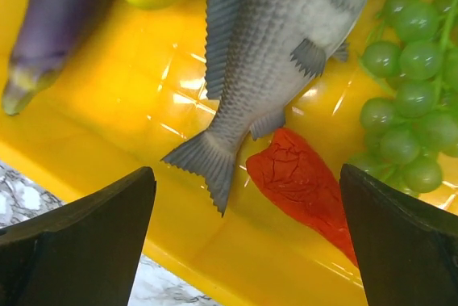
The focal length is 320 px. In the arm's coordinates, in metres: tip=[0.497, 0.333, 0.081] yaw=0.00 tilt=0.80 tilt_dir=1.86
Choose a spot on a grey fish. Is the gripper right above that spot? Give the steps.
Grey fish: at (283, 16)
Where the gripper would land: (261, 162)
Offset right in the picture ~ 0.015 m
Offset up in the picture ~ 0.073 m
Picture right, in the arm's axes = (cos(yaw), sin(yaw)) = (cos(0.00), sin(0.00)) = (1.000, 0.000)
Picture up, in the arm's axes = (-sin(yaw), cos(yaw)) = (0.000, 1.000)
Move = offset right * picture right + offset up * picture up = 0.015 * (1.000, 0.000) + 0.073 * (0.000, 1.000) = (0.015, 0.073) m
Goal = tip + move = (0.497, 0.333) + (0.015, 0.073) = (0.512, 0.406) m
Distance to move = sqrt(0.015**2 + 0.073**2) = 0.075 m
Lined up (within 0.02 m)? 0.075 >= 0.02, so no
